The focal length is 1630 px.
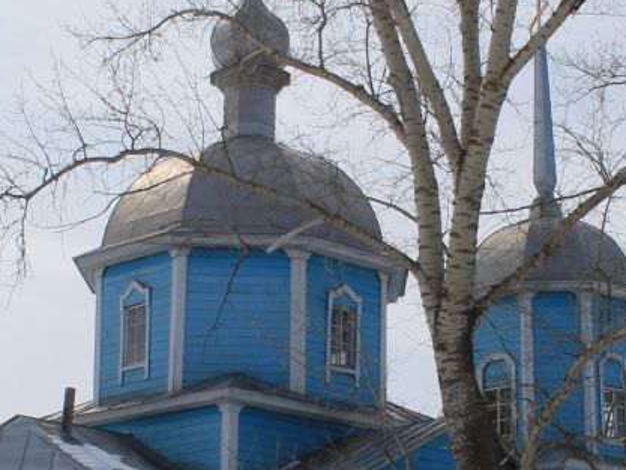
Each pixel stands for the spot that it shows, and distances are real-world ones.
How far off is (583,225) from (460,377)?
12399mm

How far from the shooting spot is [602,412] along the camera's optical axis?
2057cm

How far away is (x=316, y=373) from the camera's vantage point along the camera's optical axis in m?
21.2

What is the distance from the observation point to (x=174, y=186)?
71.4ft

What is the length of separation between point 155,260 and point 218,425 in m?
2.67

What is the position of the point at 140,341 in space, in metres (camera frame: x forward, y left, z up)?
(21.63, 2.29, -1.42)

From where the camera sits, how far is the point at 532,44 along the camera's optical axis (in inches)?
496

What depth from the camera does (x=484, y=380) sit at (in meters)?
24.6

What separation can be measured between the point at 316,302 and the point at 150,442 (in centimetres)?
283

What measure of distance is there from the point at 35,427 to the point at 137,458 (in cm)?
130

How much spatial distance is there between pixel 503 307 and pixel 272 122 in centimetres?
429

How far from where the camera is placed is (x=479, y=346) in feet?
81.7

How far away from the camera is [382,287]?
22.5 metres

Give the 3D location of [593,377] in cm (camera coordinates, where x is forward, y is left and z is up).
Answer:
(2403, -416, -211)

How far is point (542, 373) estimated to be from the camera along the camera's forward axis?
78.8ft

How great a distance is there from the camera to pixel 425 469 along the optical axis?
19.9 meters

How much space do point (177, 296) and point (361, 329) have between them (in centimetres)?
253

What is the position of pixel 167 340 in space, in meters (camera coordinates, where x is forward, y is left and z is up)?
(21.10, 1.89, -1.36)
